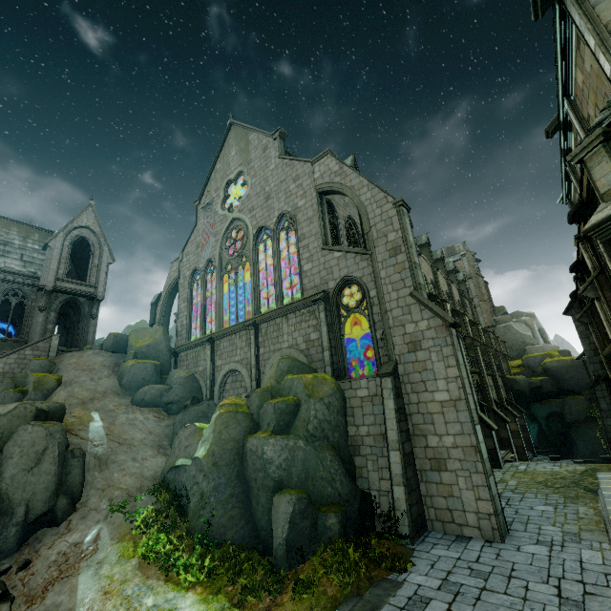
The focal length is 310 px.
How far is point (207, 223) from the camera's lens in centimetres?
2777

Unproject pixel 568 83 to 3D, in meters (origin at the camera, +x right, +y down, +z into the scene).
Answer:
(9.13, -7.70, 10.60)

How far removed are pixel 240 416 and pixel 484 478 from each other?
10.0 m

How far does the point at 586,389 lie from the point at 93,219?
183 ft

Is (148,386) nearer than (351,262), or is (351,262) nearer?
(351,262)

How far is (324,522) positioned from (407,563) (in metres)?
2.70

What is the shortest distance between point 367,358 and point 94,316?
991 inches

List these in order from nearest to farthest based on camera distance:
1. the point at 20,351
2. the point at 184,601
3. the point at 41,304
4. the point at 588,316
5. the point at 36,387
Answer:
the point at 184,601, the point at 588,316, the point at 36,387, the point at 20,351, the point at 41,304

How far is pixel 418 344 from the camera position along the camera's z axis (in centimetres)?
1323

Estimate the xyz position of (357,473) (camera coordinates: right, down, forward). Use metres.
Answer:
(2.22, 7.15, 13.03)

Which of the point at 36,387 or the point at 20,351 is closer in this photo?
the point at 36,387

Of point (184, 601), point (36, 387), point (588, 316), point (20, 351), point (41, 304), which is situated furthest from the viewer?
point (41, 304)

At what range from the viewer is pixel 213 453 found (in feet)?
42.5

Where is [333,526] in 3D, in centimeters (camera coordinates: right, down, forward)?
(94, 739, 1022)

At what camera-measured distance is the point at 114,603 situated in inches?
348

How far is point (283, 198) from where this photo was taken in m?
21.5

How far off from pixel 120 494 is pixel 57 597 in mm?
3847

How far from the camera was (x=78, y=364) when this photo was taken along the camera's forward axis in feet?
72.6

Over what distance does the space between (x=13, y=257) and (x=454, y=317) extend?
125 ft

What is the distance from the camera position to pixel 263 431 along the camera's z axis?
12906 millimetres

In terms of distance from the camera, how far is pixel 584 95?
32.3 ft

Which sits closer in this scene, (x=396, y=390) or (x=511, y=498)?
(x=396, y=390)

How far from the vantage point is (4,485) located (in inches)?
435
